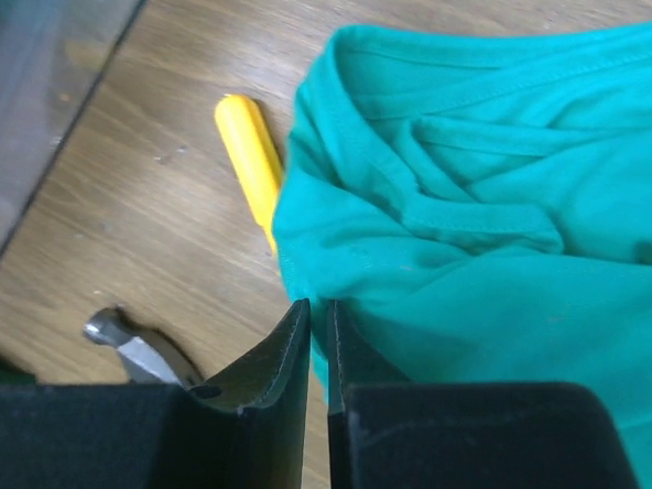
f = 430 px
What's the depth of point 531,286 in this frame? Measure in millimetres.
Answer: Approx. 135 millimetres.
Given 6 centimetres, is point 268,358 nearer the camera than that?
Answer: No.
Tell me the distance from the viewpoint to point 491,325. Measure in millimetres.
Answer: Approx. 136 millimetres.
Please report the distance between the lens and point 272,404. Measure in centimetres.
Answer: Approx. 7.3 centimetres.
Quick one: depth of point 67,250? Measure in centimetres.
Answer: Approx. 25.0 centimetres.
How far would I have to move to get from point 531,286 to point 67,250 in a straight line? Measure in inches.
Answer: Approx. 9.5 inches.
